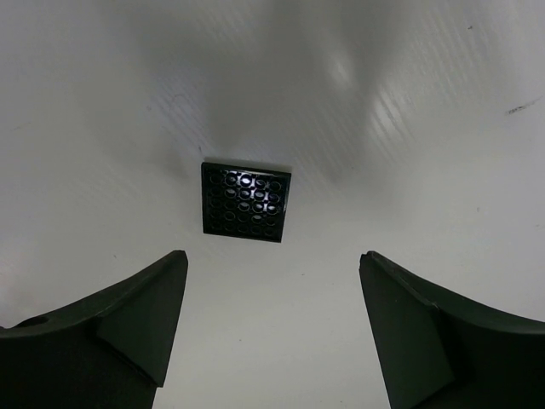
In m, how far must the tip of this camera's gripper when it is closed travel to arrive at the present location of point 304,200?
0.052

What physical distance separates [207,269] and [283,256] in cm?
5.4

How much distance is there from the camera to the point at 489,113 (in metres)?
0.154

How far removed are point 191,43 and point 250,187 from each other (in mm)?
76

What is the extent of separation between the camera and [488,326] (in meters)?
0.065

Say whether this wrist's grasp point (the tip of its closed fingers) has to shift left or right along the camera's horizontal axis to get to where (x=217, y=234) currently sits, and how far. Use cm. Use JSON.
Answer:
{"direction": "left", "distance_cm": 3.4}

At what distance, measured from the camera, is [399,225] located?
19.6cm

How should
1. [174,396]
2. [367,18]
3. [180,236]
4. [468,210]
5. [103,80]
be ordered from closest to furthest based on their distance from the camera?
[367,18] → [103,80] → [468,210] → [180,236] → [174,396]

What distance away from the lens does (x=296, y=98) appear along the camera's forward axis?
156 millimetres

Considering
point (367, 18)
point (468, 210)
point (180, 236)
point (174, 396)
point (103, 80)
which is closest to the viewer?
point (367, 18)

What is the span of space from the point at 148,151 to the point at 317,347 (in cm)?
20.4

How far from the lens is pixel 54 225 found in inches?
8.37

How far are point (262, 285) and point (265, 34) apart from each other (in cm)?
15.8

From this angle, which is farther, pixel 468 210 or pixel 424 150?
pixel 468 210

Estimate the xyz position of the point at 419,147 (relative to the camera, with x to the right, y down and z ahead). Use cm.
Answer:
(7.0, -3.0, 16.6)

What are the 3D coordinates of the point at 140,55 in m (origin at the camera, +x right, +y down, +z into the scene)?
(-0.062, -0.068, 0.148)

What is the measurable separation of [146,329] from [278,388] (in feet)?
0.870

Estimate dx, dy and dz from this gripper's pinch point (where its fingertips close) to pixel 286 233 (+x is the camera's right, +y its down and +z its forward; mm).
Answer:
(8, -7, 56)

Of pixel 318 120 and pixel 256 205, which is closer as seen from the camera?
pixel 318 120

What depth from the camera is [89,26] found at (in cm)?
14.2

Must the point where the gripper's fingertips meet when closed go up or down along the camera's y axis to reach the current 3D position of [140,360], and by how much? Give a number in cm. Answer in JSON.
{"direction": "down", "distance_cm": 2.3}

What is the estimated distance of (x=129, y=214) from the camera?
203mm

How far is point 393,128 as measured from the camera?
161mm

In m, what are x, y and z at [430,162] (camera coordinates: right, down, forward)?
(0.078, -0.024, 0.171)

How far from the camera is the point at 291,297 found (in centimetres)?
24.1

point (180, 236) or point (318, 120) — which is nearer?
point (318, 120)

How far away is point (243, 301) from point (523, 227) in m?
0.185
